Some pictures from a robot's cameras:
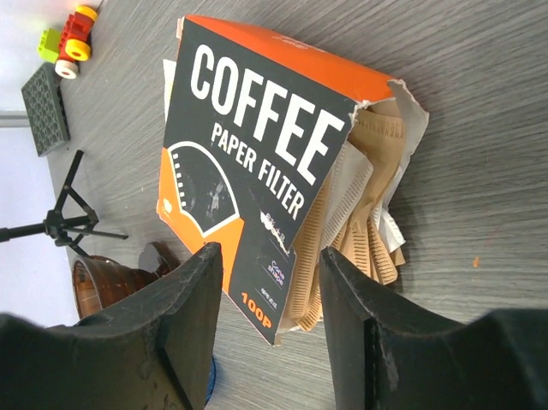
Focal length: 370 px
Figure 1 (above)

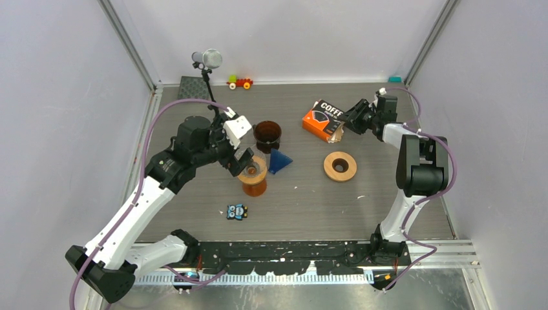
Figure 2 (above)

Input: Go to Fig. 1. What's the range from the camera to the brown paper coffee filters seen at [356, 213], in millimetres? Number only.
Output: 168
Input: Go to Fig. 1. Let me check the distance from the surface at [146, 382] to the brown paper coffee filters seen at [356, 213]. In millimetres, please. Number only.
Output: 124
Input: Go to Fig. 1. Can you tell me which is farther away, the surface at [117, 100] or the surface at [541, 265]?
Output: surface at [117, 100]
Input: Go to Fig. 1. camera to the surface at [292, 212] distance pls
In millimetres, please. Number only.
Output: 160
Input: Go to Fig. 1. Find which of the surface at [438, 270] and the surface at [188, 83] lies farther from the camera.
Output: surface at [188, 83]
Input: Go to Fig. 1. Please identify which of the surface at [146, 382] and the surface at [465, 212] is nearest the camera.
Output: surface at [146, 382]
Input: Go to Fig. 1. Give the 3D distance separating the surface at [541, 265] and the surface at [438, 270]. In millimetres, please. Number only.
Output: 42
